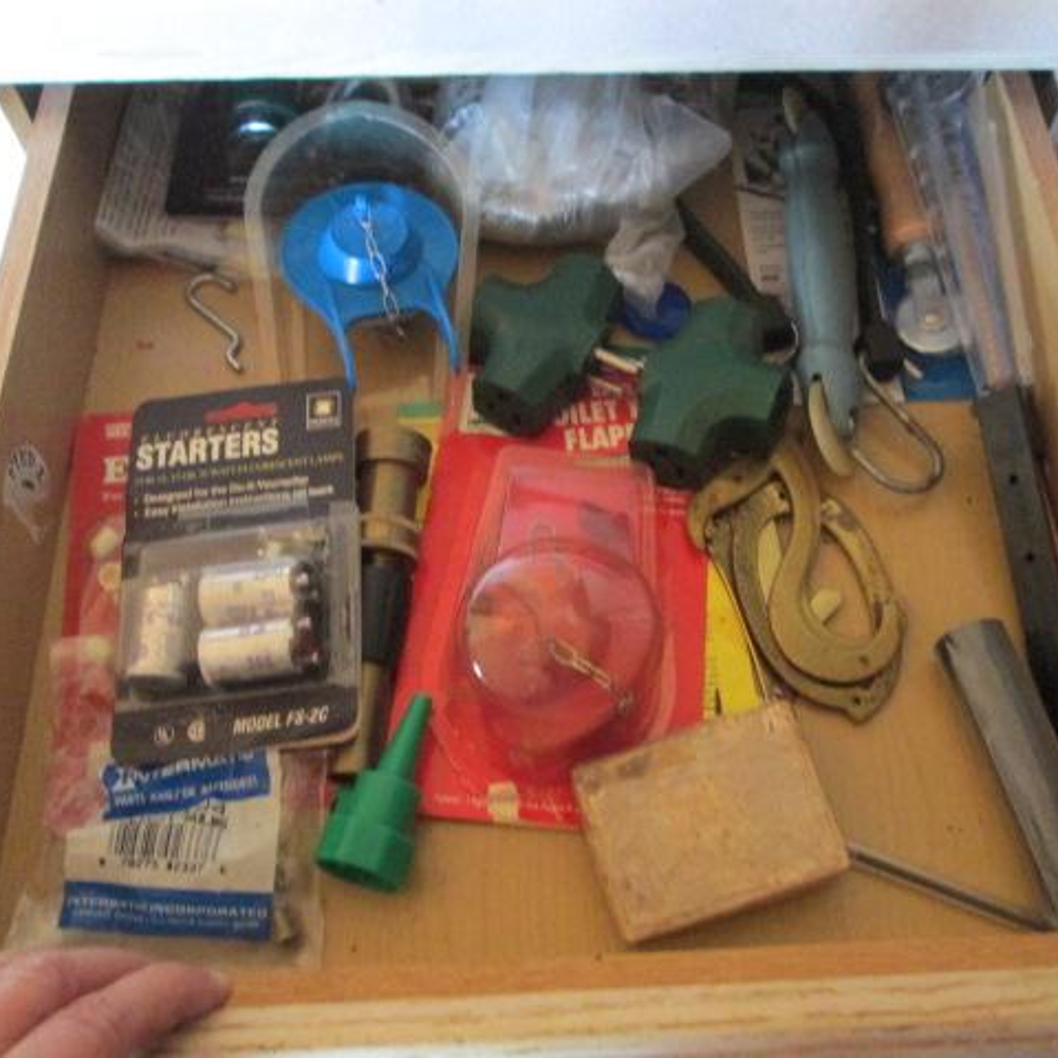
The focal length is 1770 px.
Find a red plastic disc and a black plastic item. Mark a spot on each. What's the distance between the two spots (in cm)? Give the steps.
Red plastic disc: at (560, 646), depth ≈ 65.2 cm
Black plastic item: at (1034, 563), depth ≈ 66.4 cm
Gap across the image ≈ 18.0 cm
Depth gap = 66.4 - 65.2 = 1.2 cm
Straight-line distance = √(gap across the image² + depth gap²) = √(18.0² + 1.2²) = 18.0 cm
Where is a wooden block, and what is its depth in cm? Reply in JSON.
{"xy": [708, 823], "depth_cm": 60.6}
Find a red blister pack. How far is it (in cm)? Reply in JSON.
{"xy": [549, 616], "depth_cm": 65.9}
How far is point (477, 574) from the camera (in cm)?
67.7
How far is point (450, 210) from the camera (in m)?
0.740
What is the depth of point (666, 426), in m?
0.674
